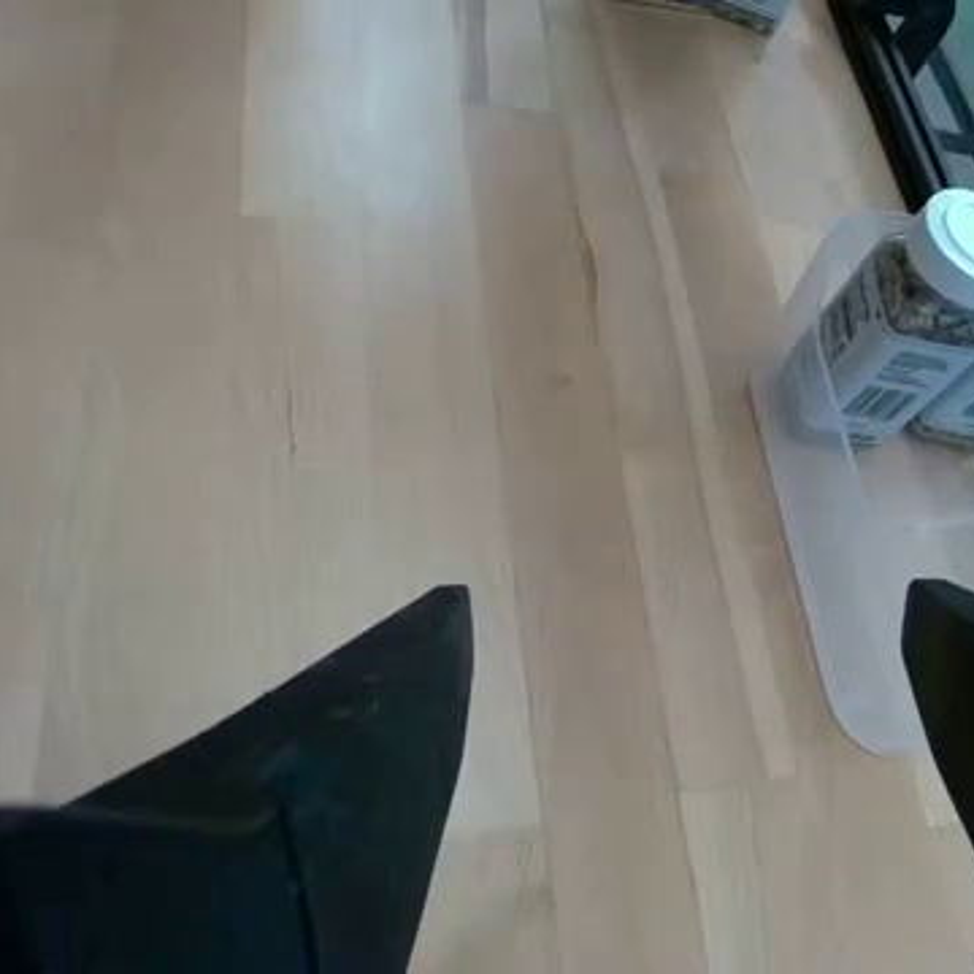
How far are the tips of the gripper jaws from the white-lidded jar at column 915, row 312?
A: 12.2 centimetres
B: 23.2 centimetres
B: 23.2 centimetres
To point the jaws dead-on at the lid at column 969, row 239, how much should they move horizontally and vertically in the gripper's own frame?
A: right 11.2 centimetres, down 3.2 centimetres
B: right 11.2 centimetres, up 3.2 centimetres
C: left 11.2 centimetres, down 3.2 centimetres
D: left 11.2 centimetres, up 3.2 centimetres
B: right 11.2 centimetres, up 3.2 centimetres
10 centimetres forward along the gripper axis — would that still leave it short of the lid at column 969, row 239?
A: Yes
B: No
A: Yes
